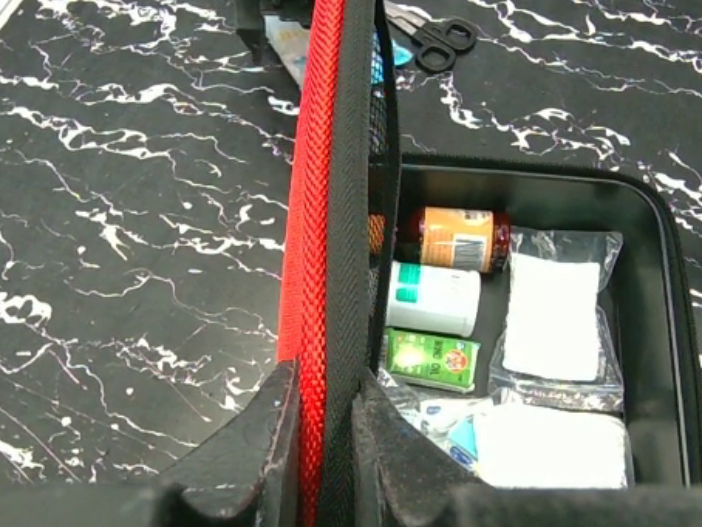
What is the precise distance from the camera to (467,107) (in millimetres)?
530

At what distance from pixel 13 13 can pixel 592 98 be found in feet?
1.78

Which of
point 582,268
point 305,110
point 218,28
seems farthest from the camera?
point 218,28

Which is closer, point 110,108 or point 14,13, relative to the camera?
point 110,108

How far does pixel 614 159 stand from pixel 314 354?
459mm

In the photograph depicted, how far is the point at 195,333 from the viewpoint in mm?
446

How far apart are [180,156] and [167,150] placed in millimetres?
13

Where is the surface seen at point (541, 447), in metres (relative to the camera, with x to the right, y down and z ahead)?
(0.120, 0.116, 0.377)

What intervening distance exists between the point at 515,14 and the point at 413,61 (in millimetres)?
109

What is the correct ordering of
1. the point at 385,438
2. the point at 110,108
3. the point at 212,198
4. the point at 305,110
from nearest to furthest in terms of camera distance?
the point at 385,438
the point at 305,110
the point at 212,198
the point at 110,108

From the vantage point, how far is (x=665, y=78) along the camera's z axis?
0.54 meters

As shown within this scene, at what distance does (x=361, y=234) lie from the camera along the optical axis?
0.13 meters

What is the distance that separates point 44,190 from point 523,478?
431 millimetres

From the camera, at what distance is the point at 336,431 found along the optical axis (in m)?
0.12

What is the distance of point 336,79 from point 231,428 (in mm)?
89

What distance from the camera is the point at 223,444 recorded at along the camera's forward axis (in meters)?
0.09

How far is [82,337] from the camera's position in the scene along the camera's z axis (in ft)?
1.46

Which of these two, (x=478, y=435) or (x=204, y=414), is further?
(x=204, y=414)

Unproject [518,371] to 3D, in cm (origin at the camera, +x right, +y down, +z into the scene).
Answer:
(11.5, 7.4, 41.4)

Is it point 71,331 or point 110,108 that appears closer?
point 71,331

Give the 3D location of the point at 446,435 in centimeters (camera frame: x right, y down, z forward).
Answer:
(6.0, 10.9, 38.1)

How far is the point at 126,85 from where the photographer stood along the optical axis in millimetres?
545

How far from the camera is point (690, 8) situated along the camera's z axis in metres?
0.57
